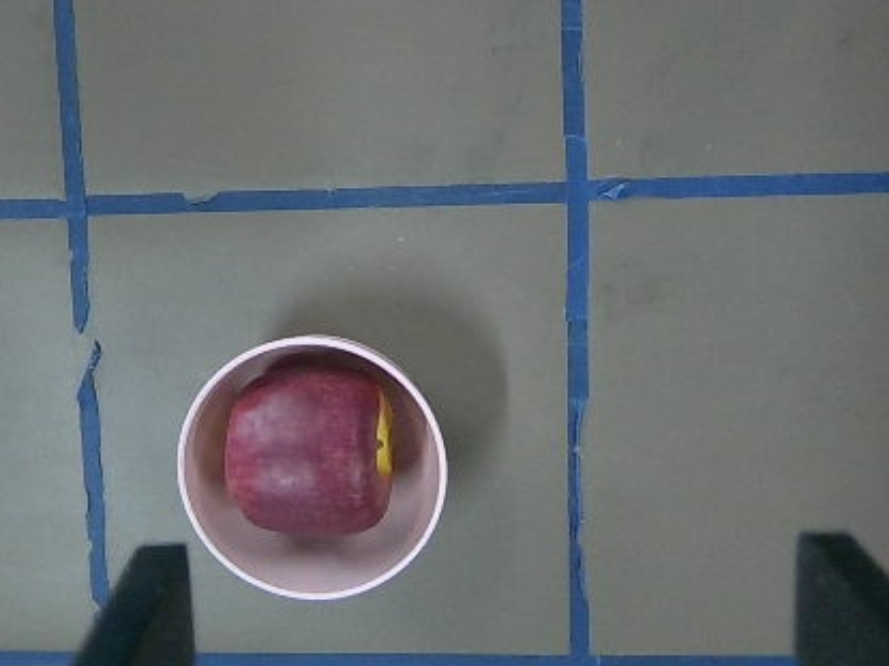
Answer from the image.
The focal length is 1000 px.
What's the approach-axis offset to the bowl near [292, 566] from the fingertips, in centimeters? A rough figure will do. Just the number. 28
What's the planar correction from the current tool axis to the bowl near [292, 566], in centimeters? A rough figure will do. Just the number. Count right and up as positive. -7, -14
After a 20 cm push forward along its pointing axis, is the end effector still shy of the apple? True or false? True
